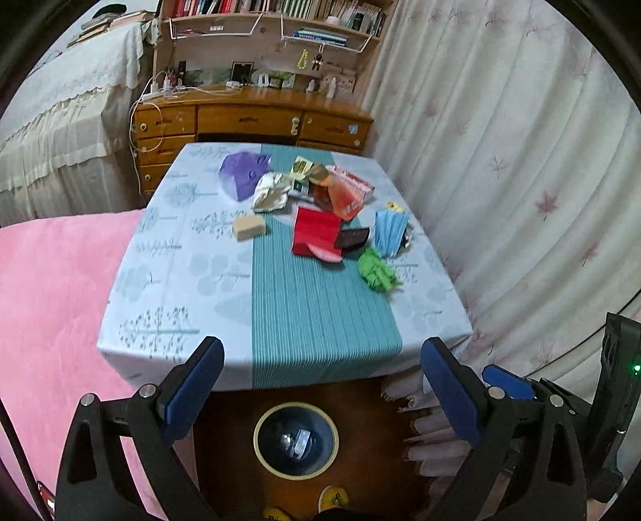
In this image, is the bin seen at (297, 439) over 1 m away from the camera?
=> No.
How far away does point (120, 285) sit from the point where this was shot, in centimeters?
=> 30.5 cm.
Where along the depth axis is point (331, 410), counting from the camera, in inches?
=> 34.3 in.
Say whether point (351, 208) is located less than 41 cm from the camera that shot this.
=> No.
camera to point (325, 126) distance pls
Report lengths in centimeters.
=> 102.8 cm.
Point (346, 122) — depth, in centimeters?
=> 102.6 cm.
